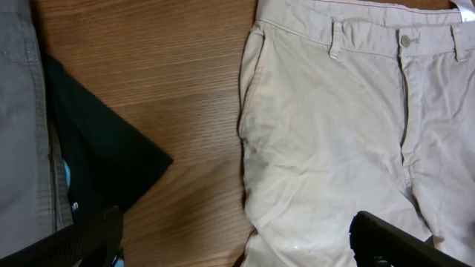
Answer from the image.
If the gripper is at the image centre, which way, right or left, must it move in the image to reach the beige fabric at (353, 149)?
Right.
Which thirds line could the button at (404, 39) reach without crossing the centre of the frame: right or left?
Right.
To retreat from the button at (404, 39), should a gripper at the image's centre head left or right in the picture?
Left.
